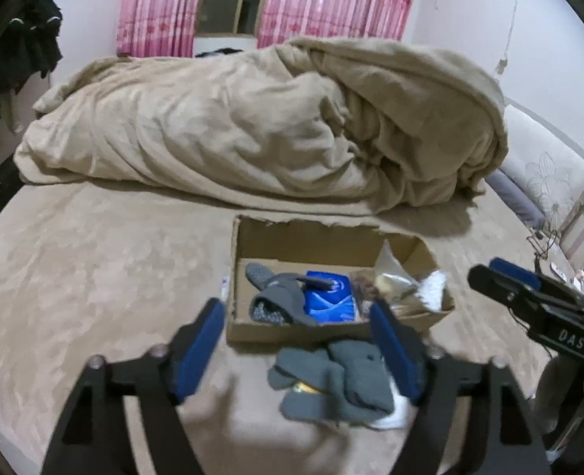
Q: distance from camera to the point at (348,256)? Tell me briefly.
A: Relative to the camera, the point at (348,256) sits at a depth of 31.6 centimeters.
Q: distance from camera to the point at (385,233)? Tell me briefly.
A: Relative to the camera, the point at (385,233) sits at a depth of 29.8 centimeters.
Q: distance from camera to the point at (199,171)? Tell me briefly.
A: Relative to the camera, the point at (199,171) sits at a depth of 35.8 centimeters.
Q: distance from camera to the point at (106,327)? Tell me briefly.
A: Relative to the camera, the point at (106,327) sits at a depth of 19.5 centimeters.
Q: distance from camera to the point at (123,114)? Tell me briefly.
A: Relative to the camera, the point at (123,114) sits at a depth of 31.1 centimeters.
Q: distance from camera to the point at (271,151)? Tell me briefly.
A: Relative to the camera, the point at (271,151) sits at a depth of 34.0 centimeters.
Q: Please compute the straight-line distance between the point at (271,151) and the point at (123,114). Tell me briefly.
A: The distance from the point at (271,151) to the point at (123,114) is 29.1 centimeters.
Q: In this picture, how far from the camera is the point at (133,327)? Tell me briefly.
A: Seen from the camera, the point at (133,327) lies at a depth of 20.6 centimeters.
